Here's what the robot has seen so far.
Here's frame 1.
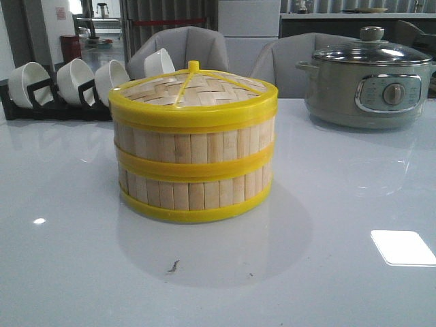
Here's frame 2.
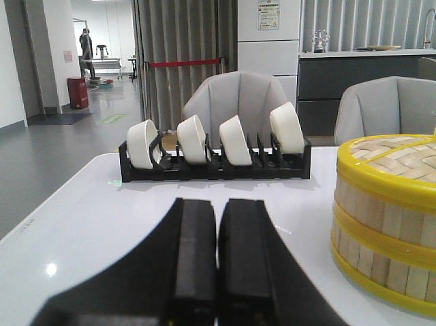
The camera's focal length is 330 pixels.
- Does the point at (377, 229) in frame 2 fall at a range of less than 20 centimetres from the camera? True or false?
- false
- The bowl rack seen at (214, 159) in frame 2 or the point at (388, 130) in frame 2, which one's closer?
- the bowl rack seen at (214, 159) in frame 2
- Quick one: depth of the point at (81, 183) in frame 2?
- 72.5 centimetres
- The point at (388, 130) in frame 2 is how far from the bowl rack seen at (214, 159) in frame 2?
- 64.7 centimetres
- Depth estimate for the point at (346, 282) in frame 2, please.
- 40.3 centimetres
